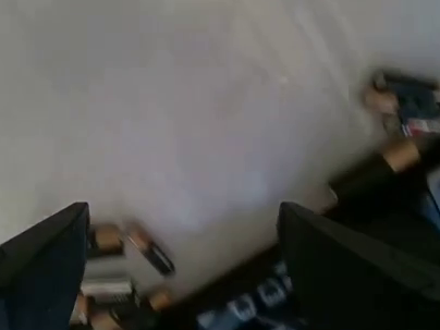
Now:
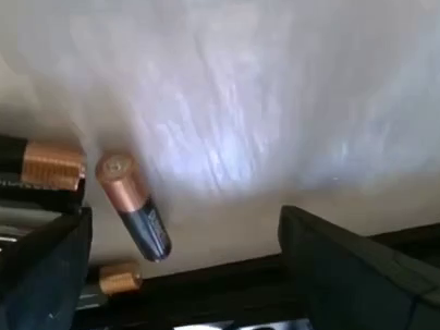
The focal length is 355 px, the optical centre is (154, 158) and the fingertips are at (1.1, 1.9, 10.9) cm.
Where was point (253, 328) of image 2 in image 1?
[236, 304]
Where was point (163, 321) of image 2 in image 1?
[192, 321]
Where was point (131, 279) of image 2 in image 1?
[163, 295]
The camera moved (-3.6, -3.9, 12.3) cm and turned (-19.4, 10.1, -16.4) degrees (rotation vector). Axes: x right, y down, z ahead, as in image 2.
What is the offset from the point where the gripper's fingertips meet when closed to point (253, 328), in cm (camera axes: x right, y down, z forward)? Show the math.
In image 1: (236, 304)
Lens distortion: small
With the camera's turn undone = (236, 304) rotated by (19.4, -10.1, 16.4) degrees = (145, 183)
Disparity in y = 183 - 328 = -145 px
Pixels from centre = 183 - 158 = 25 px
Depth = (focal length · move down - pixels from centre · move ahead) / disparity = (355 · (-3.9) - 25 · 12.3) / (-145) = (-1384.5 - 307.5) / (-145) = -1692 / (-145) = 11.7 cm
Right of the camera = (x - centre x) · depth / focal length = (253 - 154) · 11.7 / 355 = 3.3 cm
Down from the camera = (y - centre y) · depth / focal length = (328 - 158) · 11.7 / 355 = 5.6 cm
From the fingertips = (right, down, depth) - fingertips = (3.3, 5.6, 11.7) - (1.1, 1.9, 10.9) = (2.2, 3.7, 0.8) cm
Between the fingers? no
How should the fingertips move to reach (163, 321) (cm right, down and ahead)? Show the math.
In image 1: (192, 321)
Lens distortion: small
With the camera's turn undone = (192, 321) rotated by (19.4, -10.1, 16.4) degrees = (102, 188)
Disparity in y = 188 - 321 = -133 px
Pixels from centre = 188 - 158 = 30 px
Depth = (focal length · move down - pixels from centre · move ahead) / disparity = (355 · (-3.9) - 30 · 12.3) / (-133) = (-1384.5 - 369) / (-133) = -1753.5 / (-133) = 13.2 cm
Right of the camera = (x - centre x) · depth / focal length = (163 - 154) · 13.2 / 355 = 0.3 cm
Down from the camera = (y - centre y) · depth / focal length = (321 - 158) · 13.2 / 355 = 6.1 cm
From the fingertips = (right, down, depth) - fingertips = (0.3, 6.1, 13.2) - (1.1, 1.9, 10.9) = (-0.8, 4.2, 2.3) cm
Between the fingers? no
